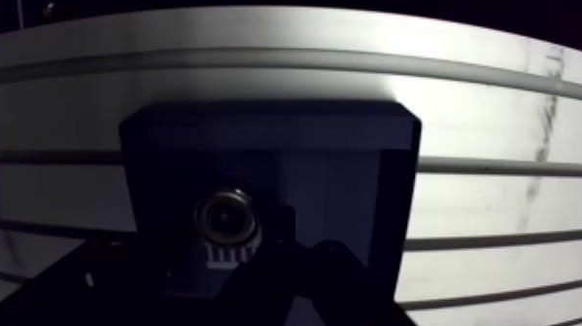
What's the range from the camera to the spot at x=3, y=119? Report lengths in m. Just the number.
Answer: 0.171
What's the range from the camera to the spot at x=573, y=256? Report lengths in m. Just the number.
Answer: 0.213
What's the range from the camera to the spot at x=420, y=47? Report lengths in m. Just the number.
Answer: 0.162
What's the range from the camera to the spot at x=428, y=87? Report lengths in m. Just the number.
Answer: 0.169
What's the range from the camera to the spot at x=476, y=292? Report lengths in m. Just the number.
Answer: 0.220
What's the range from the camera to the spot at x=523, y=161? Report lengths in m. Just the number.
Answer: 0.184
